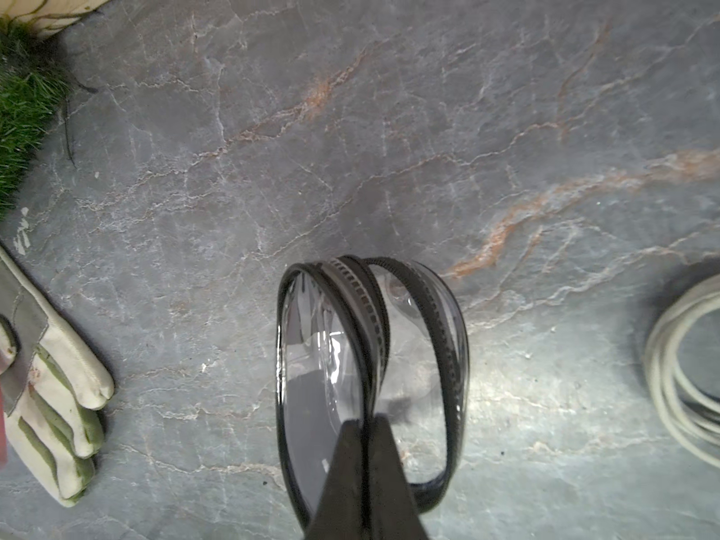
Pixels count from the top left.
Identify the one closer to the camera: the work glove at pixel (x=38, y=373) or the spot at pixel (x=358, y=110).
spot at pixel (x=358, y=110)
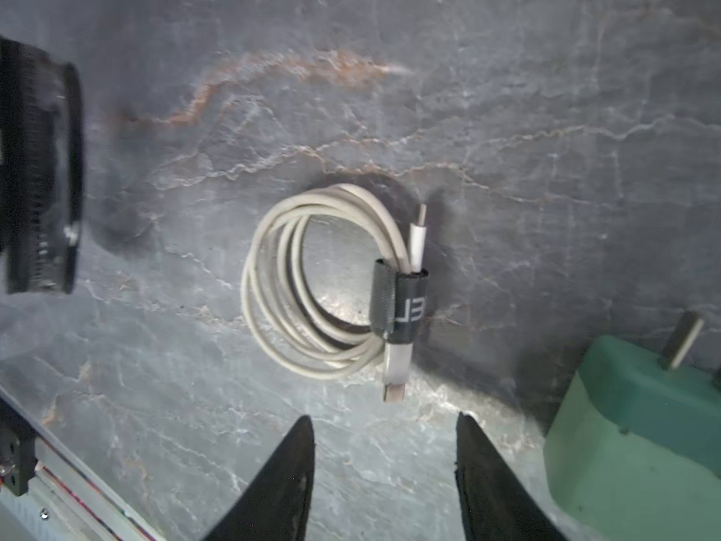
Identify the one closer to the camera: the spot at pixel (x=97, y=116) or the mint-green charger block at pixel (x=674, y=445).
mint-green charger block at pixel (x=674, y=445)
